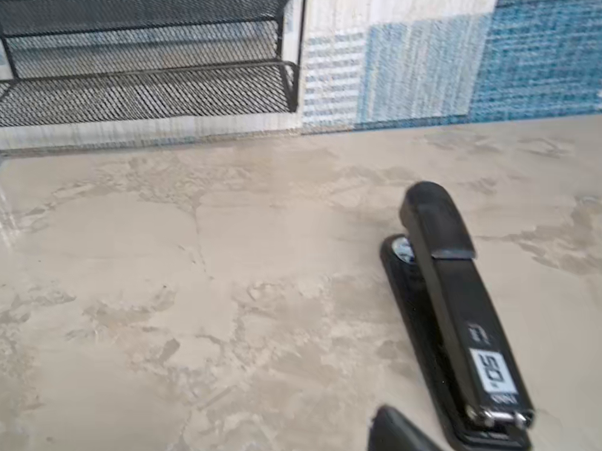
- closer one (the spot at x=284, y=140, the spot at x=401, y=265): the spot at x=401, y=265
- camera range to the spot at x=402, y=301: 319 mm
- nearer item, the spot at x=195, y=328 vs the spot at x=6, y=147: the spot at x=195, y=328
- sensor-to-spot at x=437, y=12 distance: 509 mm
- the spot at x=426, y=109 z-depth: 572 mm
